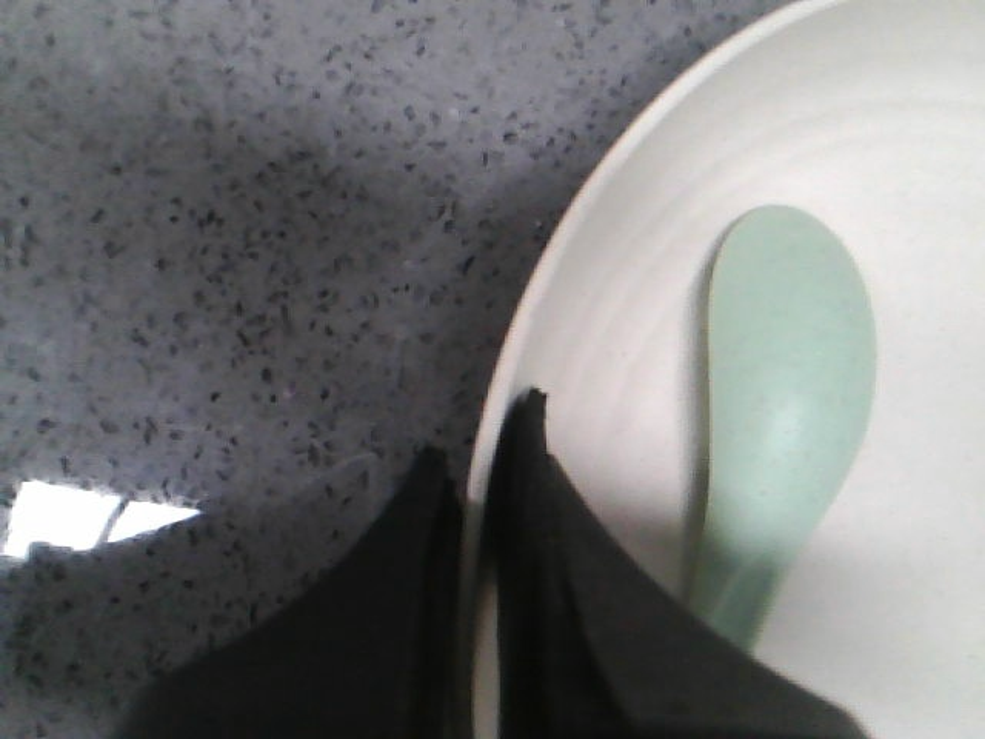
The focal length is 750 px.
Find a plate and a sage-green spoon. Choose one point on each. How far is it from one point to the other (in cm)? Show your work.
Plate: pixel (839, 111), depth ≈ 15.2 cm
Sage-green spoon: pixel (791, 327), depth ≈ 15.5 cm
Difference in the image plane ≈ 4.4 cm
Depth difference = 15.5 - 15.2 = 0.3 cm
Total distance = √(difference in the image plane² + depth difference²) = √(4.4² + 0.3²) = 4.4 cm
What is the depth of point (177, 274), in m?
0.133
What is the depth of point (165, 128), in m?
0.135
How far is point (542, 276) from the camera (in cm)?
12.2
